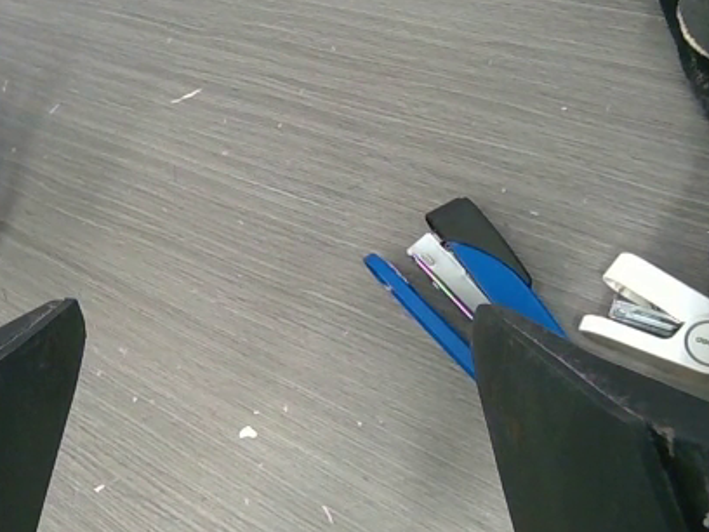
Give me the depth of the small white stapler at column 650, row 319. (in cm) Round it. Return JSON. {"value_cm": 34}
For this photo, is the surface at column 9, row 68 or the surface at column 527, row 372 closer to the camera? Return JSON. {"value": "surface at column 527, row 372"}
From where this photo was taken, how far away is the surface at column 371, row 280? (in cm) Round it. Return JSON. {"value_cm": 40}
is the surface at column 214, row 478 nearer to camera compared to the surface at column 101, row 70
Return JSON. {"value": true}
How far is the small white stapler at column 650, row 319 located from the surface at column 371, row 280? (in cm) Round it. Return JSON. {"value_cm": 15}
